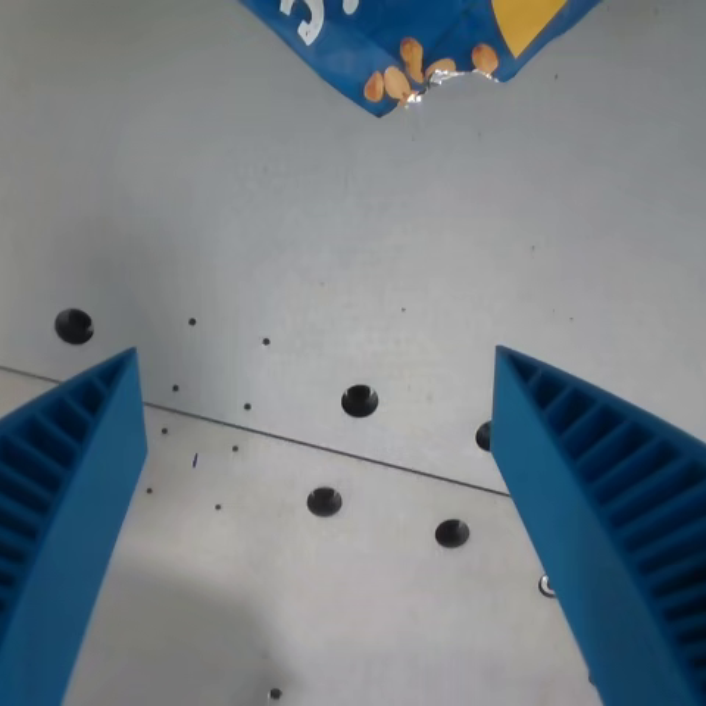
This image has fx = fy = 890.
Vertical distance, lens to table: 38.6cm.
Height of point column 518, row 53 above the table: 3.6cm.
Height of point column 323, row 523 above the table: 0.0cm.
